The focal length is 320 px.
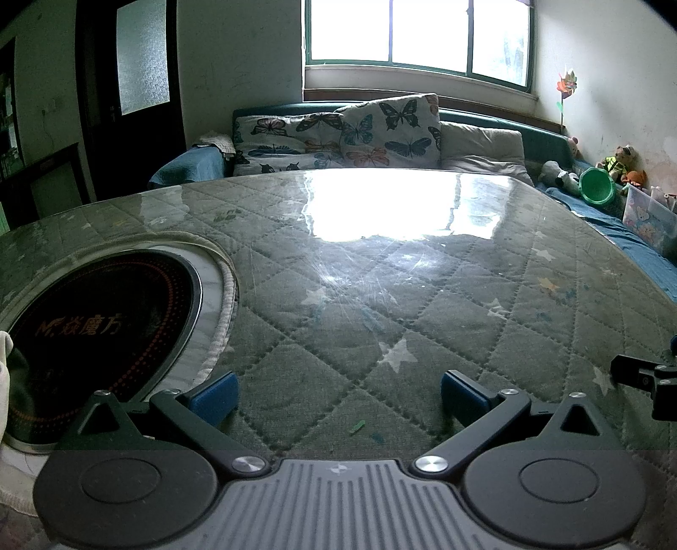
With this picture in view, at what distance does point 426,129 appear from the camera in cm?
155.7

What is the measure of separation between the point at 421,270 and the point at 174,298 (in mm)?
198

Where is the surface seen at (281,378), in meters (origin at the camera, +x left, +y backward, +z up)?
(0.033, -0.165, -0.044)

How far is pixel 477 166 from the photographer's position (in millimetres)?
1543

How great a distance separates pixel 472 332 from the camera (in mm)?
192

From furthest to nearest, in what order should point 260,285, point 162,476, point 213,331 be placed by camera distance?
point 260,285 → point 213,331 → point 162,476

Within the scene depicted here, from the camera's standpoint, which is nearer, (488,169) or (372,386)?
(372,386)

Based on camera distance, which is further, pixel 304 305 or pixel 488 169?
pixel 488 169

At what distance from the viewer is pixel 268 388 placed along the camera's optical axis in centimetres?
16.0

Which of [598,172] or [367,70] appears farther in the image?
[367,70]

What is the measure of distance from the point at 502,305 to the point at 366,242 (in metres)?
0.132

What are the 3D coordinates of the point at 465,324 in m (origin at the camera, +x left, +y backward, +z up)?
(-0.082, -0.199, -0.018)

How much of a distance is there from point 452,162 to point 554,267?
5.225ft

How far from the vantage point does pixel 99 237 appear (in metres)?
0.319

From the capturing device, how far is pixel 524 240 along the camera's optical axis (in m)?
0.300

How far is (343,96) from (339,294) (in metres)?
2.094

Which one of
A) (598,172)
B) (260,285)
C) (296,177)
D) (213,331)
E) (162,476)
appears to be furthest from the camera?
(598,172)

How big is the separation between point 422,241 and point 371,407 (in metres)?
0.185

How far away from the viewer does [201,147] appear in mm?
1354

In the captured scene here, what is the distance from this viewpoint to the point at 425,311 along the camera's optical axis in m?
0.209

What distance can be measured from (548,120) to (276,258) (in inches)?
109.79

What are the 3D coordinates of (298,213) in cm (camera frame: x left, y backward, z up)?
(4.7, -33.7, 9.3)

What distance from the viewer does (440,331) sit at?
193 mm
